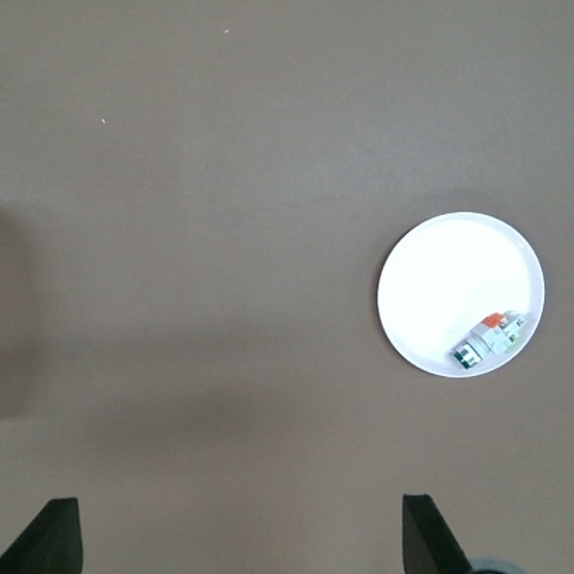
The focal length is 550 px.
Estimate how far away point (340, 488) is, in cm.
65.6
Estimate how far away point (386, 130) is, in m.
0.603
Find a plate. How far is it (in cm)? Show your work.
Pixel: (461, 269)
Edge pixels: (378, 294), (543, 294)
Span in pixels = 543 - 378 = 165 px
Real span ~ 18.4 cm
Depth = focal length * real span / span in pixels = 550 * 18.4 / 165 = 61.3 cm
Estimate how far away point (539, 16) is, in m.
0.583
